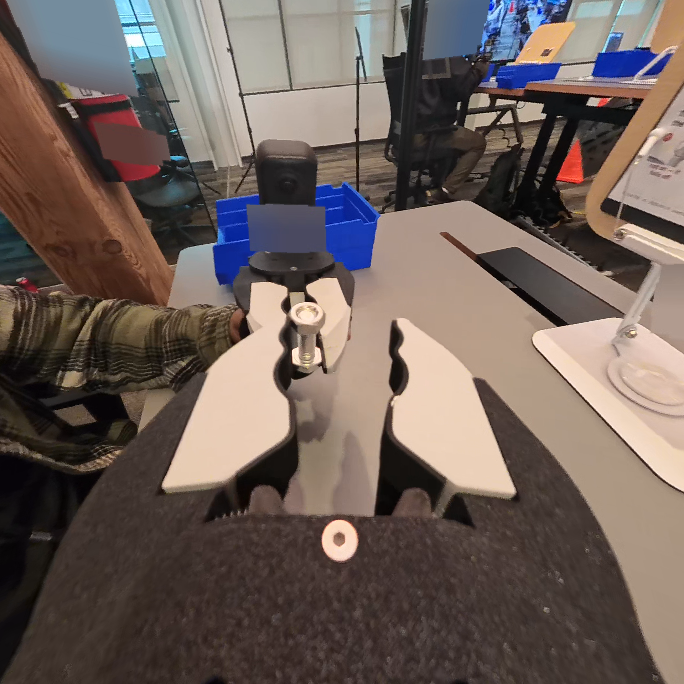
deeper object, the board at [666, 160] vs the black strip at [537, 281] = the black strip
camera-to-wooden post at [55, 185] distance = 547 mm
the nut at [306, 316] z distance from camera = 142 mm
